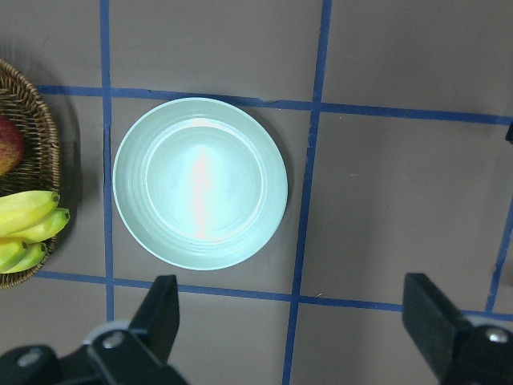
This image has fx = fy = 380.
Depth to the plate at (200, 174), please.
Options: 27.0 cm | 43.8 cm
43.8 cm
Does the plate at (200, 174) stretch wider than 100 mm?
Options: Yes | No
Yes
